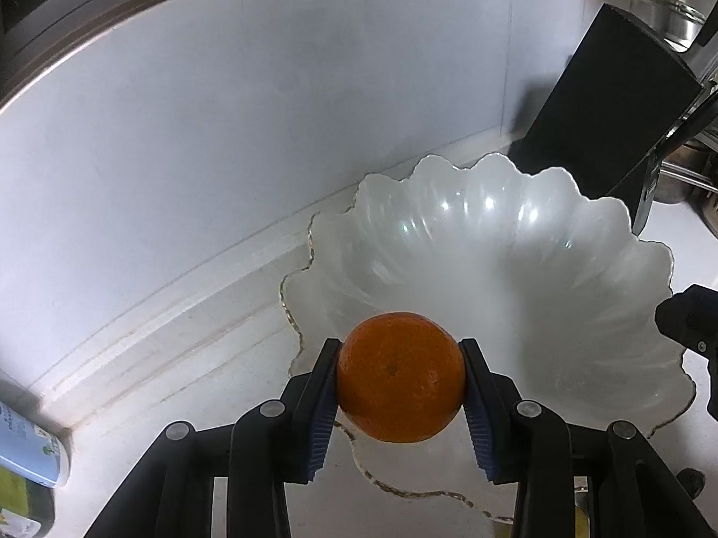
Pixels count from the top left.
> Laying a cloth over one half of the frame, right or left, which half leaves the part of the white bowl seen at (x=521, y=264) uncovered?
left
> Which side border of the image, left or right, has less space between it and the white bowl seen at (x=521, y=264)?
right
